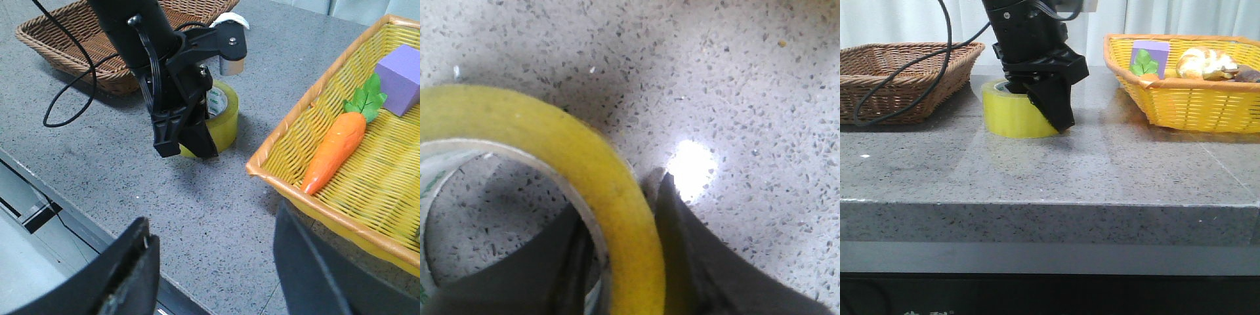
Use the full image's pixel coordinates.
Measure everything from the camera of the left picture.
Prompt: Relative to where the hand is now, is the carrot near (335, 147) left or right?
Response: right

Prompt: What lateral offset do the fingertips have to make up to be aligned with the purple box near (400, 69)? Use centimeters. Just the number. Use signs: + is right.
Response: 23.9

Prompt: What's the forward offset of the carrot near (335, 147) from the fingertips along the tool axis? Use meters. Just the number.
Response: 0.249

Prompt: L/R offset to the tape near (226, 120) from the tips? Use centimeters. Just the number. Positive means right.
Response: 1.7

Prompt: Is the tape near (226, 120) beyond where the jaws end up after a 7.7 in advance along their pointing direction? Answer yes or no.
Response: yes

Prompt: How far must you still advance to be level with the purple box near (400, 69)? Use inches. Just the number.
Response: 12.9

